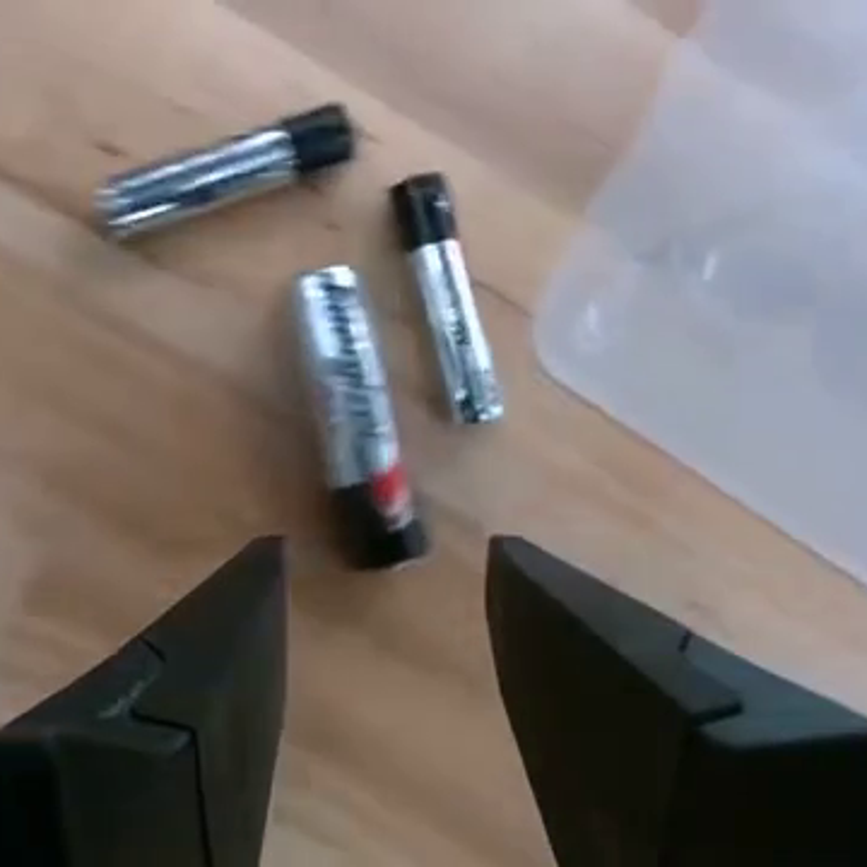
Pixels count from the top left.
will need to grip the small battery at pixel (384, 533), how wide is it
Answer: 1.2 cm
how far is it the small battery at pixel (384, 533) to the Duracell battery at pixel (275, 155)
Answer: 6.6 cm
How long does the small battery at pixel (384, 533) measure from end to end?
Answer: 5.2 cm
